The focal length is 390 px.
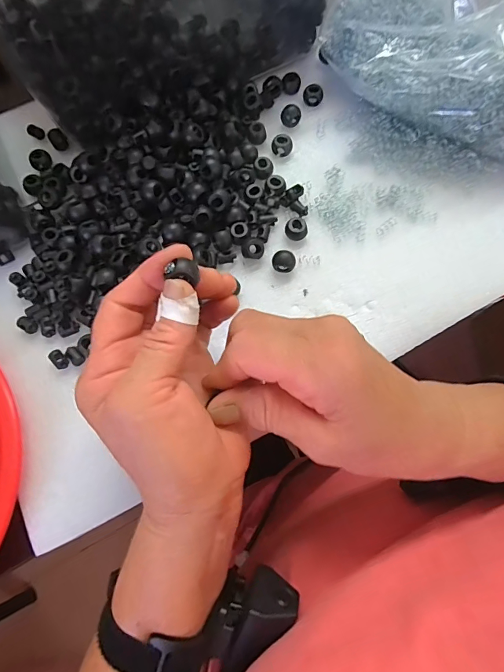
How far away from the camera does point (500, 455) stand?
20.2cm

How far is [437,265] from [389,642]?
0.246 m

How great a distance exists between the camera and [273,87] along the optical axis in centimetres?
35.6

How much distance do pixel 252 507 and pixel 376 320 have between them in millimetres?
258

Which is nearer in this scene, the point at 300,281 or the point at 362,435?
the point at 362,435

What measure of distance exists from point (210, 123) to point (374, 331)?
21.4 centimetres

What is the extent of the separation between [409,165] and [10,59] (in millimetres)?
302

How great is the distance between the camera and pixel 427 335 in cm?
28.9

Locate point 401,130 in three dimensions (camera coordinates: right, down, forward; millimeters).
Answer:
(125, -173, 332)

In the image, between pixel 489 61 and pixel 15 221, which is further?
pixel 15 221

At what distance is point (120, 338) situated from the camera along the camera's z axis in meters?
0.199

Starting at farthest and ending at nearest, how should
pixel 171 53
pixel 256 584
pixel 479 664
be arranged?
pixel 171 53 → pixel 256 584 → pixel 479 664

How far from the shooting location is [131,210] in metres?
0.305

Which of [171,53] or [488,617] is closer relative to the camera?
[488,617]

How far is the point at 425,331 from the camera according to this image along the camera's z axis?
0.290 meters

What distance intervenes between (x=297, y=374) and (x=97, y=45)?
0.902ft

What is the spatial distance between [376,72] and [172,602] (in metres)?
0.392

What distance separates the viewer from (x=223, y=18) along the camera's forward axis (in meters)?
0.303

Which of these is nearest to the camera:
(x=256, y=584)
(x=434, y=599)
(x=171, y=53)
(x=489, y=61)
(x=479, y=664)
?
(x=479, y=664)

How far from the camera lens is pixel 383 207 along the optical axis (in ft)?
1.045

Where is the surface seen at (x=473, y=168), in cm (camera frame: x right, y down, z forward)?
(18.0, -13.6, 32.2)

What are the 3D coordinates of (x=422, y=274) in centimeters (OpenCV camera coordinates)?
(13.2, -4.8, 30.5)

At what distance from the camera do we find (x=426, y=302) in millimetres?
297
